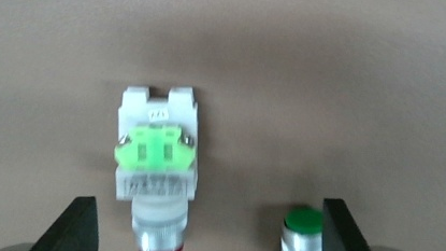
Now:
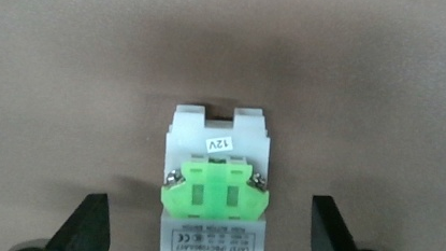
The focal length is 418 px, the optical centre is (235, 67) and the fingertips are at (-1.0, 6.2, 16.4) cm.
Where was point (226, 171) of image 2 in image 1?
[162, 134]
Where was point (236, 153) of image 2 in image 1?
[171, 121]
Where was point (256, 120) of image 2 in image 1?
[186, 95]
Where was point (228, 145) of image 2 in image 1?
[165, 115]
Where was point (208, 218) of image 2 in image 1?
[151, 169]
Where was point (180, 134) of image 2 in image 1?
[128, 108]
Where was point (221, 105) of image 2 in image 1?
[164, 86]
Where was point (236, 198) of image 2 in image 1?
[171, 154]
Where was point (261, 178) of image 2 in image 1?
[190, 138]
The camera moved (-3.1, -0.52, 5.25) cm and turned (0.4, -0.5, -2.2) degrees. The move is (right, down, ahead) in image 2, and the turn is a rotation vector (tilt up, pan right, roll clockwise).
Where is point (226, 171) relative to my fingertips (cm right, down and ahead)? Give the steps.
In image 1: (162, 134)
Lens distortion: small
Without the rotation = (162, 134) rotated by (-0.4, 0.5, 2.2) degrees = (163, 134)
Disparity in x = 163 - 226 = -63 px
Pixels from centre = 163 - 235 = -72 px
Depth = (focal length * move right - pixels from centre * move ahead) / disparity = (418 * (-3.1) - (-72) * 5.25) / (-63) = (-1295.8 - (-378)) / (-63) = -917.8 / (-63) = 14.6 cm
Right of the camera = (x - centre x) * depth / focal length = (226 - 235) * 14.6 / 418 = -0.3 cm
Down from the camera = (y - centre y) * depth / focal length = (171 - 67) * 14.6 / 418 = 3.6 cm
Offset = (right, down, depth) - fingertips = (-0.3, 3.6, 14.6) - (-1.0, 6.2, 16.4) = (0.7, -2.6, -1.8) cm
Between the fingers? no
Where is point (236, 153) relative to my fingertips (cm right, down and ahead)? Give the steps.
In image 1: (171, 121)
Lens distortion: small
Without the rotation = (171, 121) rotated by (-0.4, 0.5, 2.2) degrees = (173, 121)
Disparity in x = 173 - 236 = -63 px
Pixels from centre = 173 - 235 = -62 px
Depth = (focal length * move right - pixels from centre * move ahead) / disparity = (418 * (-3.1) - (-62) * 5.25) / (-63) = (-1295.8 - (-325.5)) / (-63) = -970.3 / (-63) = 15.4 cm
Right of the camera = (x - centre x) * depth / focal length = (236 - 235) * 15.4 / 418 = 0.0 cm
Down from the camera = (y - centre y) * depth / focal length = (153 - 67) * 15.4 / 418 = 3.2 cm
Offset = (right, down, depth) - fingertips = (0.0, 3.2, 15.4) - (-1.0, 6.2, 16.4) = (1.0, -3.0, -1.0) cm
Between the fingers? no
